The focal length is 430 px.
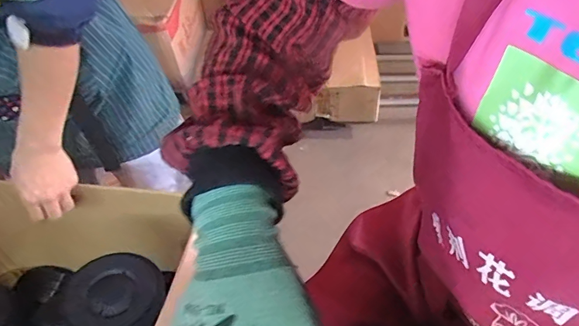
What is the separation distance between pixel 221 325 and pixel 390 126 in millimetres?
1614

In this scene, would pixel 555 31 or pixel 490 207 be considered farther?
pixel 490 207

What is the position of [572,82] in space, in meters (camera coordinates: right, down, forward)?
(0.127, -0.036, 0.179)

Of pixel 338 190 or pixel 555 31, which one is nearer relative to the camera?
pixel 555 31

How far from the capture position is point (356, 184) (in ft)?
5.477

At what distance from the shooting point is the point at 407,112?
1.782 m

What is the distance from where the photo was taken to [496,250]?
0.249 m

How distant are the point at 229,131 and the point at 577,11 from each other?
195 millimetres

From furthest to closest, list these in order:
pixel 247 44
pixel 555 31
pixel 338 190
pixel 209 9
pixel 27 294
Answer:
pixel 209 9 → pixel 338 190 → pixel 27 294 → pixel 247 44 → pixel 555 31

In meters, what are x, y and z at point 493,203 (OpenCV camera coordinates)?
(0.115, 0.023, 0.228)

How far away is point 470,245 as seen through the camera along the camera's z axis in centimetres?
27.0

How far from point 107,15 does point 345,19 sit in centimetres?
56.6

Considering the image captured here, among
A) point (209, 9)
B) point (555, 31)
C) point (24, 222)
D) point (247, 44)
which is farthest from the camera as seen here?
point (209, 9)

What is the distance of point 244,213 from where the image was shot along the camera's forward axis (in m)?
0.258

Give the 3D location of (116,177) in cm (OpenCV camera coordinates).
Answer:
(-34.0, 3.1, 92.1)

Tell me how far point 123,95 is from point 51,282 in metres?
0.421

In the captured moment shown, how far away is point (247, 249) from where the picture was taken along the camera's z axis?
248 millimetres

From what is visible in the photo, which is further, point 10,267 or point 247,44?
point 10,267

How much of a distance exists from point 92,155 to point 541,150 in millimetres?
880

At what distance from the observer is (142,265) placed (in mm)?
639

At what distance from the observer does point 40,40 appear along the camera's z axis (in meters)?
0.600

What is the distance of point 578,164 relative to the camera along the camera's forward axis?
0.189 m

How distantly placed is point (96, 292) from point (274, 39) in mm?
458
